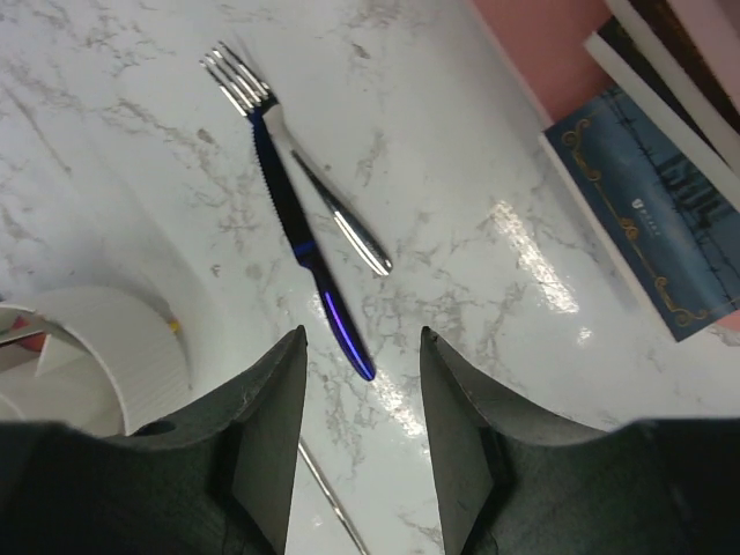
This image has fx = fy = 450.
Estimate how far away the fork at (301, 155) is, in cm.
32.4
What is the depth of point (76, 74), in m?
0.341
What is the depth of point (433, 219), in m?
0.320
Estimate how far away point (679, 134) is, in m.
0.235
